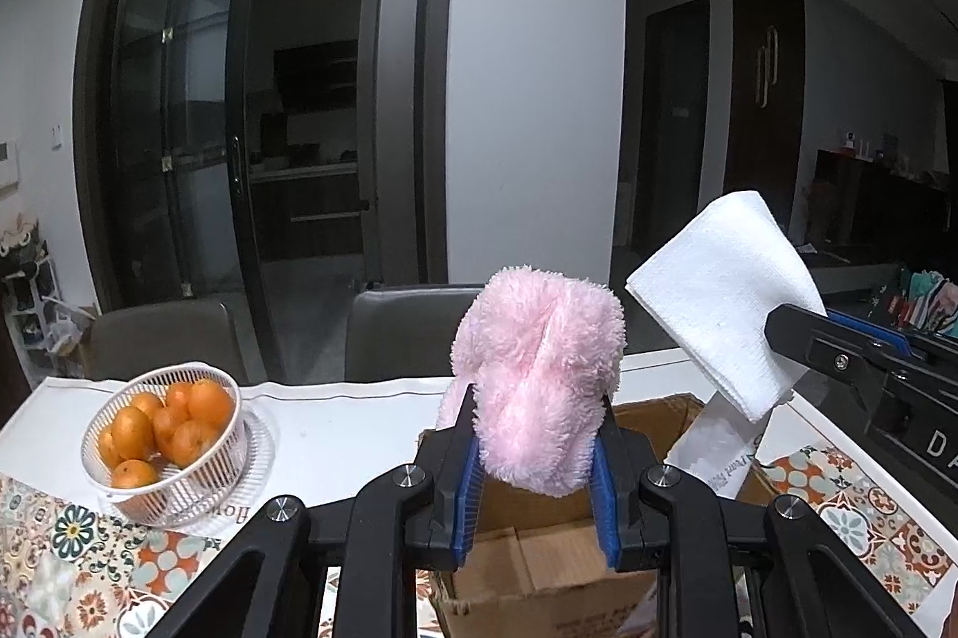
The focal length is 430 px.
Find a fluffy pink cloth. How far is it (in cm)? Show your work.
Location: (538, 344)
Opposite edges: (500, 478), (562, 276)
Apparent span = sqrt((562 - 500)^2 + (478 - 276)^2) = 211 px
Real span: about 5.0 cm
Depth = focal length * real span / apparent span = 430 * 5.0 / 211 = 10.2 cm
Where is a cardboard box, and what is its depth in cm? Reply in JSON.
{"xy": [534, 594], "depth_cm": 17.8}
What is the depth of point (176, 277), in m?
1.253
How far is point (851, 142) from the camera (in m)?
2.395
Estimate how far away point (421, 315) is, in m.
0.646
